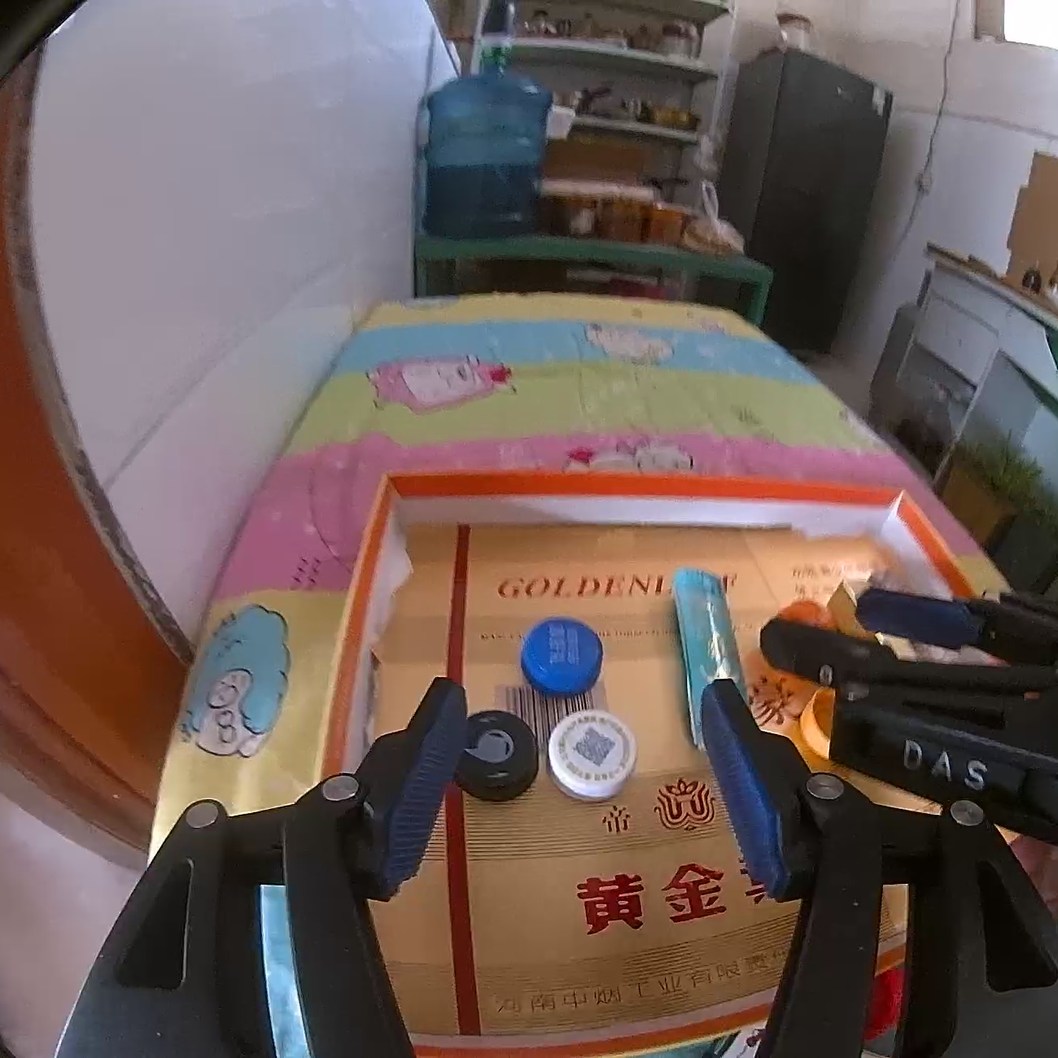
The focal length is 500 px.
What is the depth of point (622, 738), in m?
0.158
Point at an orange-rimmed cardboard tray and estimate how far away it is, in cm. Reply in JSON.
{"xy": [637, 489], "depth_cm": 24.8}
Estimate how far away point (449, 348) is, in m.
0.429
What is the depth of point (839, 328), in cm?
207.6
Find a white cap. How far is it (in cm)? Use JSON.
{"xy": [593, 754], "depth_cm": 15.3}
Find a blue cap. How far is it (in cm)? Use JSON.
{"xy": [561, 656], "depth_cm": 17.9}
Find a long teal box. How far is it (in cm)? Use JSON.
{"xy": [706, 646], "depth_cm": 19.0}
